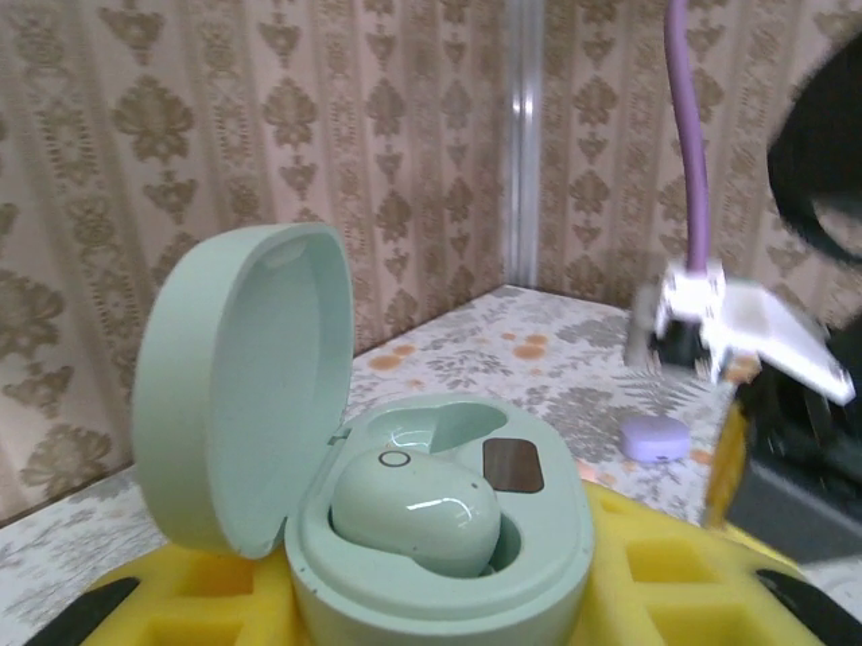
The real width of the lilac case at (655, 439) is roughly 5.6 cm.
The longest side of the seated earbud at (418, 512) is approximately 2.1 cm.
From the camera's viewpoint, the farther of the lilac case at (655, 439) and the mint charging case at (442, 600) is the lilac case.
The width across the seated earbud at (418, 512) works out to 1.3 cm.
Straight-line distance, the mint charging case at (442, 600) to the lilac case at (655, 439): 44.3 cm.
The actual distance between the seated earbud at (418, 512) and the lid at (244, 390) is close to 2.8 cm.
